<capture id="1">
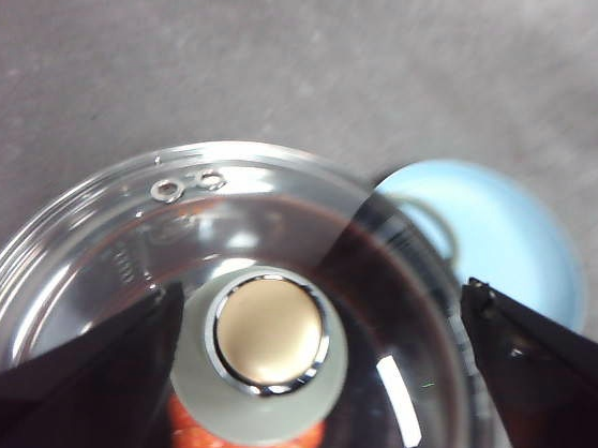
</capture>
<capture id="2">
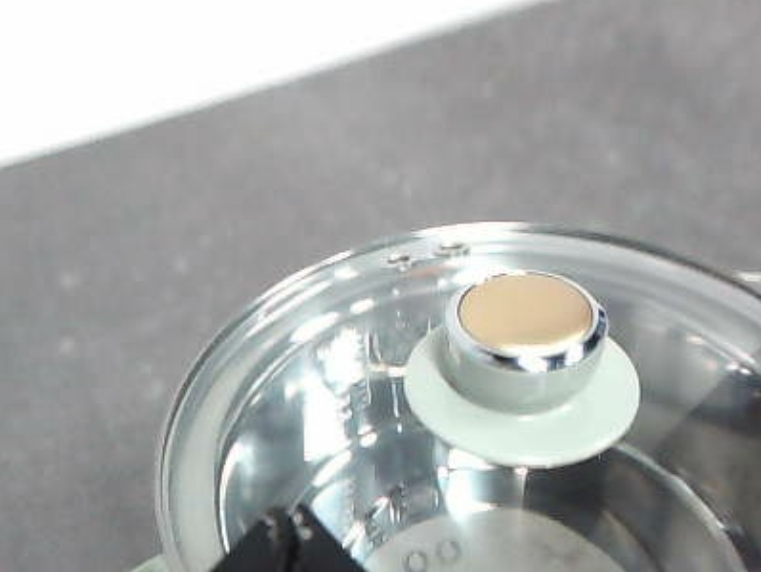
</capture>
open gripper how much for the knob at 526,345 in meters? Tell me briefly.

About 0.058 meters, judging by the image.

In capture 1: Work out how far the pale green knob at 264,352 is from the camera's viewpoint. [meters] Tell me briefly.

Roughly 0.175 meters.

